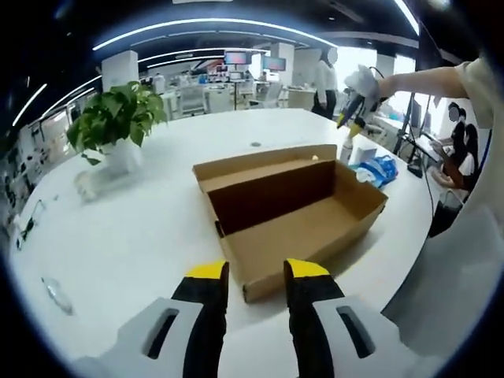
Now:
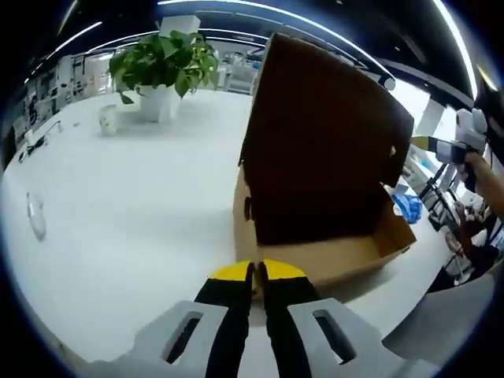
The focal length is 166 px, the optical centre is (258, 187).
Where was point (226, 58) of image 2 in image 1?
[172, 81]
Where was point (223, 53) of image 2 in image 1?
[168, 77]
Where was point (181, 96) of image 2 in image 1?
[139, 144]
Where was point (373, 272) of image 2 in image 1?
[361, 237]
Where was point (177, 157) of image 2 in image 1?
[155, 200]
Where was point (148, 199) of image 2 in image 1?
[145, 246]
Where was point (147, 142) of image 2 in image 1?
[126, 196]
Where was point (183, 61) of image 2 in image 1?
[131, 111]
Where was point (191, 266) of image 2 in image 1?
hidden
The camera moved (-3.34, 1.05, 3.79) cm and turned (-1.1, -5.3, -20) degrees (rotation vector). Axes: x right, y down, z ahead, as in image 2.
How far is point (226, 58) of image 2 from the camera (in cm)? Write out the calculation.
Match in image 1: (172, 81)
Lens distortion: too large to triangulate
Estimated depth: about 458.6 cm
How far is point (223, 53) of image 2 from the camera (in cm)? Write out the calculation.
Match in image 1: (168, 77)
Lens distortion: too large to triangulate
Estimated depth: about 465.9 cm
